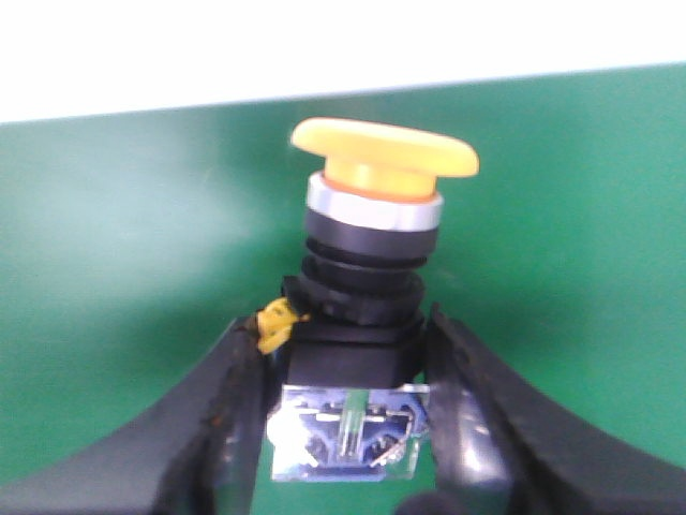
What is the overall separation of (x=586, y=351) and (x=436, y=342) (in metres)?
0.094

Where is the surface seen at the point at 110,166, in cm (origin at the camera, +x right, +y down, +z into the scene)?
(-6.8, -2.0, 15.4)

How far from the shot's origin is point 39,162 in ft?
0.498

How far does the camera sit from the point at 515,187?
169 mm

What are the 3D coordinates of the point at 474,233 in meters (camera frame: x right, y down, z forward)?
(0.042, 0.000, 0.170)

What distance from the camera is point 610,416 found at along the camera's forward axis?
0.611ft

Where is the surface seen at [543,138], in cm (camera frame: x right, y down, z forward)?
(6.3, -3.0, 16.7)

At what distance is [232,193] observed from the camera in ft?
0.524

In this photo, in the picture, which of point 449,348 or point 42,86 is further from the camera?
point 42,86

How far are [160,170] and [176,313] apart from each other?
0.045 meters

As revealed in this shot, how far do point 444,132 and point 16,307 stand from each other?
140mm

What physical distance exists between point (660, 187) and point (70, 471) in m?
0.181

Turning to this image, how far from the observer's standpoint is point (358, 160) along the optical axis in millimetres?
104

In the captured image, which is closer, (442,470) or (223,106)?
(442,470)

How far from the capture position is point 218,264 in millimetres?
163

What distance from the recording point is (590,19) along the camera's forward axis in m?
0.178

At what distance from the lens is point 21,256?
6.14 inches

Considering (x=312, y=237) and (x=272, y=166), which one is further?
(x=272, y=166)

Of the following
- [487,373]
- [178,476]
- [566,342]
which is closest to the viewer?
[178,476]

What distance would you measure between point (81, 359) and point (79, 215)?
0.045 meters

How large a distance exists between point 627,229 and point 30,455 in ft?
0.676

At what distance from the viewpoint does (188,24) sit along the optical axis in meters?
0.165

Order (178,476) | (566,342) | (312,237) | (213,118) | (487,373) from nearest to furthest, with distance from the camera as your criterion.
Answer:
1. (178,476)
2. (487,373)
3. (312,237)
4. (213,118)
5. (566,342)
